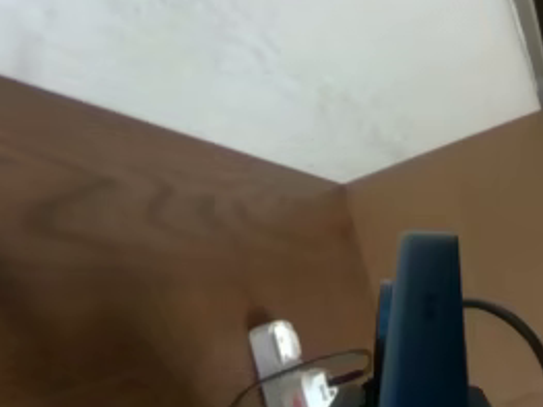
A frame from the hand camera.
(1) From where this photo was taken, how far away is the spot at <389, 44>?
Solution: Depth: 0.623 m.
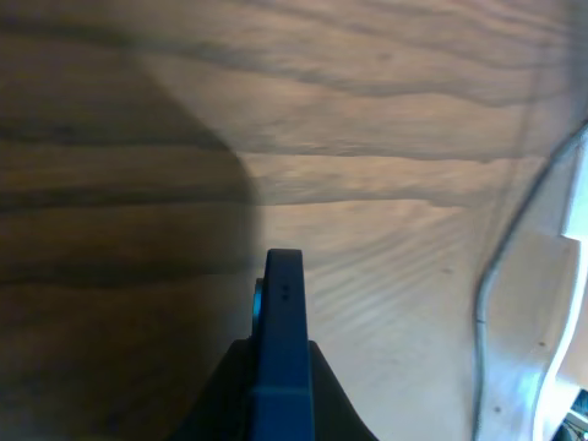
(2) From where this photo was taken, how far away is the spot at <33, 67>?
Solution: Depth: 0.061 m.
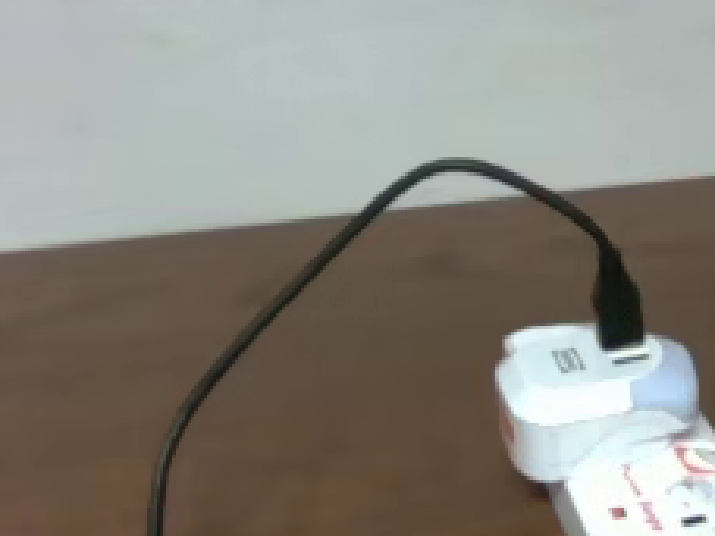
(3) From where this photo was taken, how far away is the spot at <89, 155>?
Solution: Depth: 0.603 m.
